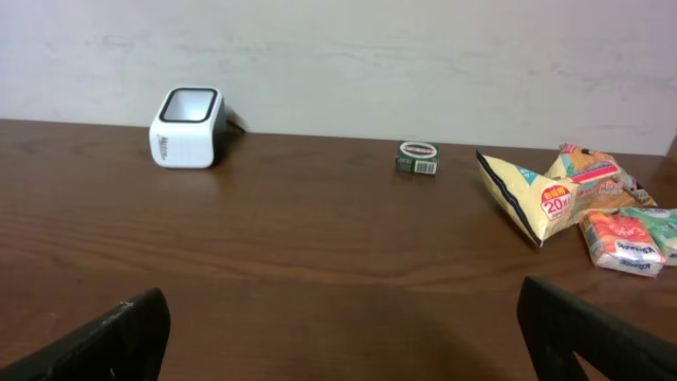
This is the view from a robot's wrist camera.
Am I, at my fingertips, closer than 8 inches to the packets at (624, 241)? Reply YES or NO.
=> NO.
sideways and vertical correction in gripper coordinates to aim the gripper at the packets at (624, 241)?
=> 12.1 inches to the right, 5.1 inches down.
